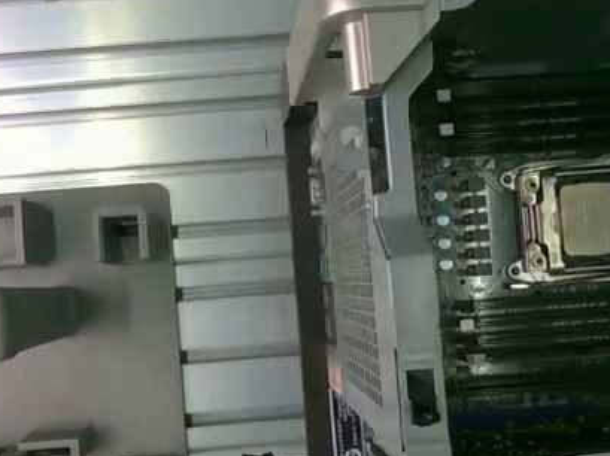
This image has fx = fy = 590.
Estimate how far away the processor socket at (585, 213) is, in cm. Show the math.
Physical span: about 7.4 cm
Opposite edges: (582, 161), (591, 281)
Apparent span = sqrt((591 - 582)^2 + (281 - 161)^2) = 120 px
Distance = focal length * physical span / apparent span = 590 * 7.4 / 120 = 36.4 cm
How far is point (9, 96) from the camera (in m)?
0.377
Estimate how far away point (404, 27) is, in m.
0.212
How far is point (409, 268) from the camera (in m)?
0.206
